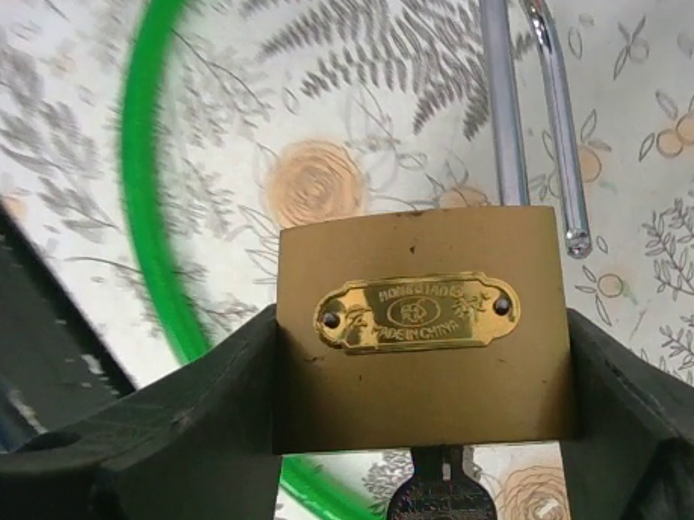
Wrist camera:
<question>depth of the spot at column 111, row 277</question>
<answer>28.4 centimeters.</answer>
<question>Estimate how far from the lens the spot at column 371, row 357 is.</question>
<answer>12.1 centimeters.</answer>
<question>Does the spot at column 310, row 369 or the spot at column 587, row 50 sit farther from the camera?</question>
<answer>The spot at column 587, row 50.</answer>
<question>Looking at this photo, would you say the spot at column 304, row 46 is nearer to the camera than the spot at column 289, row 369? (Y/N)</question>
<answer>N.</answer>
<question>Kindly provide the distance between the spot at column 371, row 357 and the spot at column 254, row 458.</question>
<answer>2.7 centimeters.</answer>
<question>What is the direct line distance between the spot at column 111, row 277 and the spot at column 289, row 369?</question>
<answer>17.9 centimeters.</answer>
